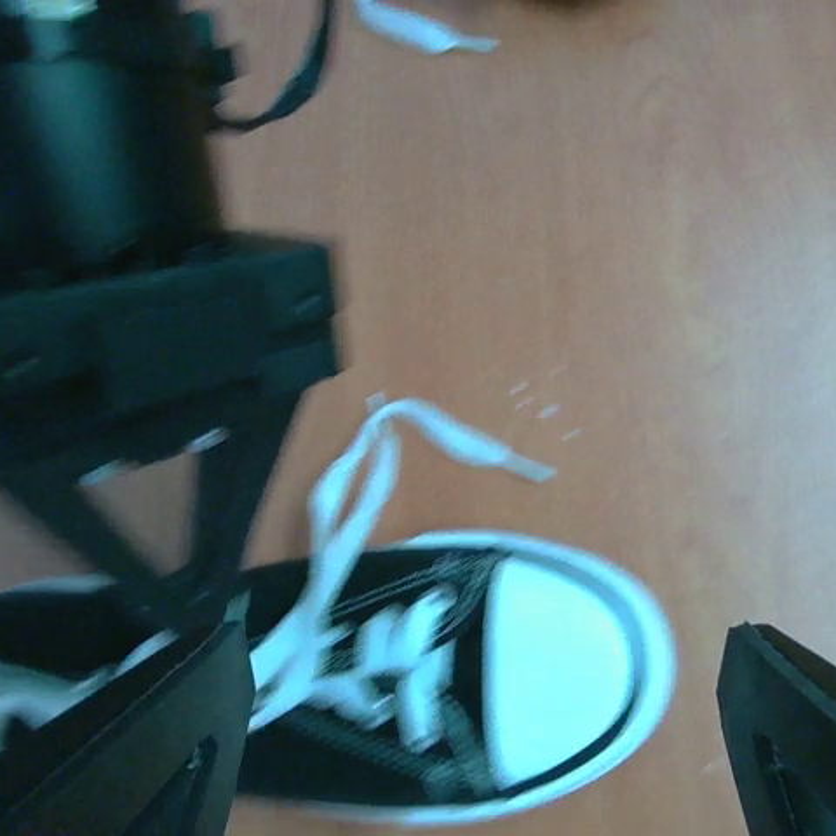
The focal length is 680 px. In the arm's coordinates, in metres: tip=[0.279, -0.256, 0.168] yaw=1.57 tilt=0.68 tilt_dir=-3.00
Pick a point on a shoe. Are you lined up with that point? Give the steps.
Shoe: pixel (455, 678)
Spot straight below the gripper: (531, 623)
Error right in the image: about -0.024 m
Error up in the image: about -0.017 m
Image right, in the arm's axes = (cos(yaw), sin(yaw)) = (cos(1.57), sin(1.57)) = (0.001, 1.000)
Image up, in the arm's axes = (-sin(yaw), cos(yaw)) = (-1.000, 0.001)
Move = error right * image right + error up * image up = -0.024 * (0.001, 1.000) + (-0.017) * (-1.000, 0.001) = (0.017, -0.024) m
Target = tip + move = (0.279, -0.256) + (0.017, -0.024) = (0.296, -0.280) m
Distance to move = sqrt(0.017^2 + (-0.024)^2) = 0.029 m
Lined up (within 0.02 m)? 0.029 >= 0.02, so no
